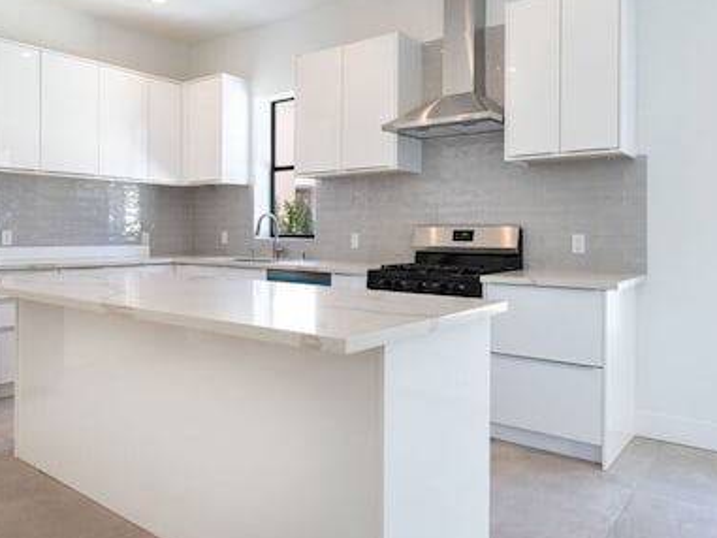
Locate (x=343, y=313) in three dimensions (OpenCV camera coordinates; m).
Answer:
(-0.04, 0.12, 1.68)

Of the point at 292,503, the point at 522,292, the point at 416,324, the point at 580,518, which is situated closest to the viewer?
the point at 416,324

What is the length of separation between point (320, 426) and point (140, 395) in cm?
93

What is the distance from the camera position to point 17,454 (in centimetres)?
298

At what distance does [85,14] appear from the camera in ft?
15.6

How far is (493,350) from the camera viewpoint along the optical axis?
3185 mm

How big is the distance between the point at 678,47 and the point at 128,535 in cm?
344

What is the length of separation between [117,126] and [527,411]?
3.76 meters

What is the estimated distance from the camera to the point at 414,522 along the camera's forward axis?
1.70m

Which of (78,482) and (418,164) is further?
(418,164)

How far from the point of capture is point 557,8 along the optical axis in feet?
10.2

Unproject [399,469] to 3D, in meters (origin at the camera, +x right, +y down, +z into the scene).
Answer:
(0.11, 0.53, 1.63)

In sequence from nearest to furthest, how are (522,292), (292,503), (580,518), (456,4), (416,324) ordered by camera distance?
(416,324) < (292,503) < (580,518) < (522,292) < (456,4)

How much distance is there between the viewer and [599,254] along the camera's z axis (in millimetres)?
3417

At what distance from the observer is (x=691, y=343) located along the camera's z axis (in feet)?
10.4

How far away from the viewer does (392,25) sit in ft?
13.9

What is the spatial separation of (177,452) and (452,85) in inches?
107

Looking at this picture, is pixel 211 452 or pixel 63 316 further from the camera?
pixel 63 316

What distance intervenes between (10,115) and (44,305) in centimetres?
197

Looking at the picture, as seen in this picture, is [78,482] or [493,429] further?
[493,429]

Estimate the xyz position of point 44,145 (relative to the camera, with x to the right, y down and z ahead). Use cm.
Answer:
(-229, -90, 424)

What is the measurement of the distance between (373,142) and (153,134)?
84.7 inches

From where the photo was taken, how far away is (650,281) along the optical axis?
129 inches
